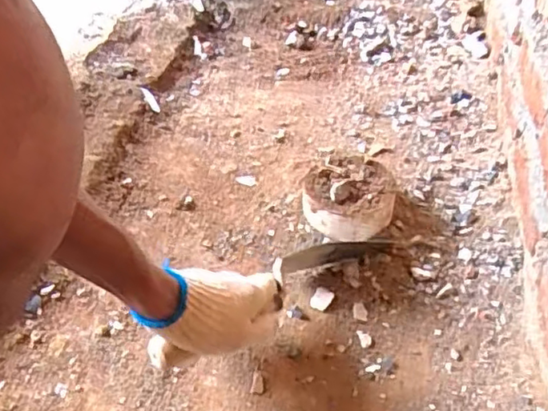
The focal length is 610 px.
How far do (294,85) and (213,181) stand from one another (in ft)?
0.91

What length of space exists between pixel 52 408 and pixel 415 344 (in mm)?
365

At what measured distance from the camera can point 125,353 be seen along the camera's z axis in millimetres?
631

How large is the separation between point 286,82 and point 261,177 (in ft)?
0.86

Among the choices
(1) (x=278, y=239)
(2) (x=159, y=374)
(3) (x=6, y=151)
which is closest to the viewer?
(3) (x=6, y=151)

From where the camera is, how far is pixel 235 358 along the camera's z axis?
625mm

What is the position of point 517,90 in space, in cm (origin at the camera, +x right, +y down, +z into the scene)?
(32.9, -15.5, 82.0)

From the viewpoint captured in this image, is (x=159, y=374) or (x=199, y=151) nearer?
(x=159, y=374)

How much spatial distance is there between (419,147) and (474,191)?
0.397 feet

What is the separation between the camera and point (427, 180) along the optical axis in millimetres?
820

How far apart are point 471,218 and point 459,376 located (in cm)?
23.2

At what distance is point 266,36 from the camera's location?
1143mm

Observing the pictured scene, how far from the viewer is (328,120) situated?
0.94 meters

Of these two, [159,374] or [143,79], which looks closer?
[159,374]

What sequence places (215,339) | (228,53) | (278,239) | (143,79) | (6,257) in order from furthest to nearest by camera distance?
1. (228,53)
2. (143,79)
3. (278,239)
4. (215,339)
5. (6,257)

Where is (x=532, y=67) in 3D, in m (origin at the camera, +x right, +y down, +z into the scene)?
(0.323, -0.172, 0.757)

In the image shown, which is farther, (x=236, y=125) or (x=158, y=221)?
(x=236, y=125)

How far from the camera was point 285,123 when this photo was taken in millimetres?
942

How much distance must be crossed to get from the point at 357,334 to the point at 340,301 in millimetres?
45

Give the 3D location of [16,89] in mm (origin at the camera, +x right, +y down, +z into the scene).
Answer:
(-68, -31, 163)

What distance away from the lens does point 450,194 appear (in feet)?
2.64

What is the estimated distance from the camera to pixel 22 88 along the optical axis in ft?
0.54

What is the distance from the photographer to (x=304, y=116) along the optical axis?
953 millimetres
